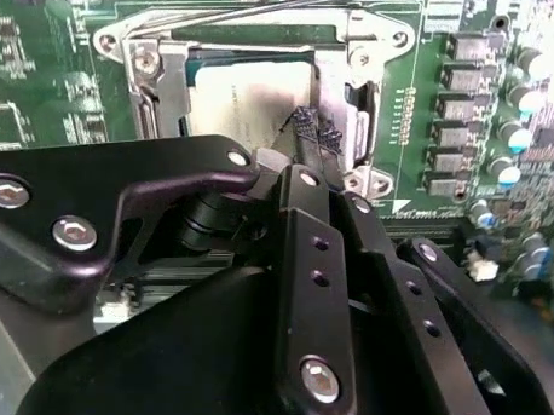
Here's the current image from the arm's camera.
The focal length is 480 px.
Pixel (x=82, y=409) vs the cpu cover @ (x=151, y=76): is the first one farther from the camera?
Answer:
no
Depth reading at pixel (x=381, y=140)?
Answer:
approx. 17.3cm
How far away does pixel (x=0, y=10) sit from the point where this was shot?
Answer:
approx. 14.4cm
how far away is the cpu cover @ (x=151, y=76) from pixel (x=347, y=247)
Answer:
approx. 8.8cm
